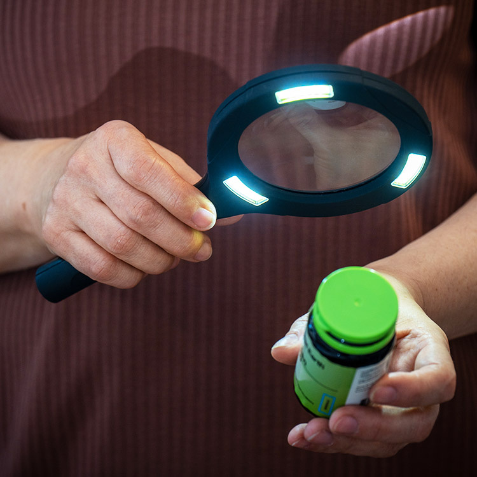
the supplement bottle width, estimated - 4.3 cm
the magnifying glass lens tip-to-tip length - 8.8 cm
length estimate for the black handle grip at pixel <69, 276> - 12.8 cm
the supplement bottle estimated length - 7.6 cm
